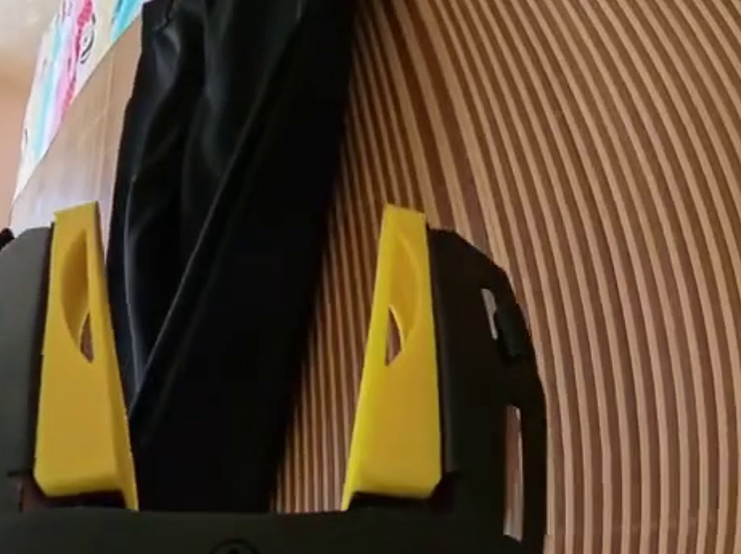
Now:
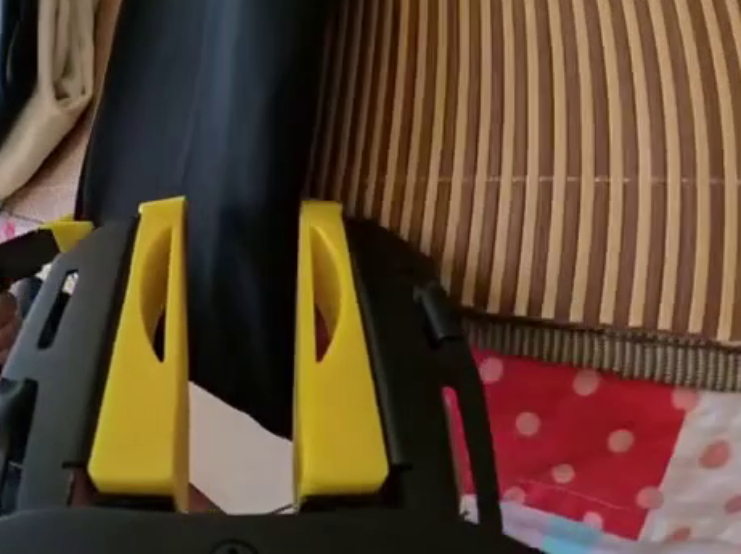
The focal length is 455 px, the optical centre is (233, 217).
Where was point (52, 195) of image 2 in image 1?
hidden
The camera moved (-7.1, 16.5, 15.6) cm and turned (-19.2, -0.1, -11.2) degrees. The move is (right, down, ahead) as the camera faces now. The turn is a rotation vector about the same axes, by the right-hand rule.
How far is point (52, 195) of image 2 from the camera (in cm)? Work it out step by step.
In image 1: hidden, so can't triangulate
Depth ≈ 43.8 cm
